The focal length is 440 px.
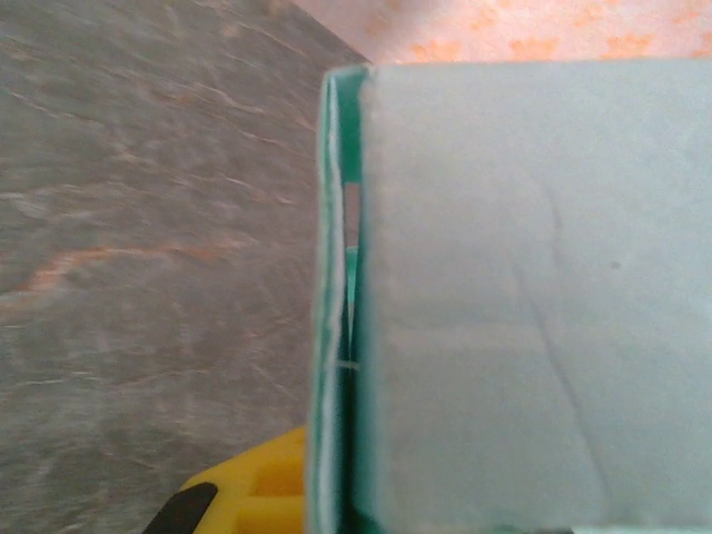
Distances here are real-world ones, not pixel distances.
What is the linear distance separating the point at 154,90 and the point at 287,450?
20.6 centimetres

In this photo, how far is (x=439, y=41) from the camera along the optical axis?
397 millimetres

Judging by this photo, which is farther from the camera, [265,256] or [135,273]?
[265,256]

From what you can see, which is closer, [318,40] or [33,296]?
[33,296]

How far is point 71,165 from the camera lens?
174 millimetres

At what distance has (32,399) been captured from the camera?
137 millimetres

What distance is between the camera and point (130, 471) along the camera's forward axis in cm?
14.7

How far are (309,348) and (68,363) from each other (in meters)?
0.106

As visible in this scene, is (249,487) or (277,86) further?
(277,86)

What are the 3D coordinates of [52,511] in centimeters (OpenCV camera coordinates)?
(-8.9, 7.3, 13.0)

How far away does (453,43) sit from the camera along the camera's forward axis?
15.71 inches

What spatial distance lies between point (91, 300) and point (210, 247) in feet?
0.190

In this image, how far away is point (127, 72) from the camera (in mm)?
211

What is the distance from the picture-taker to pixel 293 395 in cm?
20.3

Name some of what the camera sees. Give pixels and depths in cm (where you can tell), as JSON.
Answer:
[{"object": "grey table", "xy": [145, 223], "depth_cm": 18.7}, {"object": "paper box", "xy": [534, 290]}]

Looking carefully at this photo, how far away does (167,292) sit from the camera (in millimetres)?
181

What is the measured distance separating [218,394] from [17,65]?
6.15 inches

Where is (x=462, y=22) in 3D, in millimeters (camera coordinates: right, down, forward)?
(98, -216, 382)
